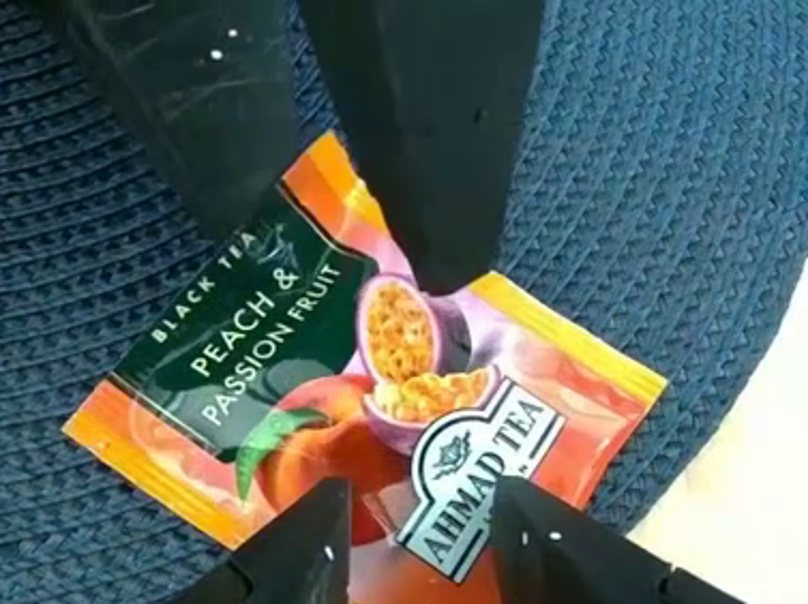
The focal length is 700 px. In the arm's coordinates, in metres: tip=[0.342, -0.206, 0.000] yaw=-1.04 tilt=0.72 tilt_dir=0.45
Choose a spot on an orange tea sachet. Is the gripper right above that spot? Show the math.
Orange tea sachet: at (307, 373)
Where the gripper would land: (402, 518)
Error right in the picture ≈ -0.016 m
Error up in the picture ≈ 0.024 m
Picture right, in the arm's axes = (cos(yaw), sin(yaw)) = (cos(-1.04), sin(-1.04)) = (0.506, -0.862)
Picture up, in the arm's axes = (-sin(yaw), cos(yaw)) = (0.862, 0.506)
Move = error right × picture right + error up × picture up = -0.016 × (0.506, -0.862) + 0.024 × (0.862, 0.506) = (0.013, 0.026) m
Goal = tip + move = (0.342, -0.206) + (0.013, 0.026) = (0.355, -0.180) m
Distance to move = √(0.013² + 0.026²) = 0.029 m
Lined up (within 0.02 m)? 0.029 ≥ 0.02, so no
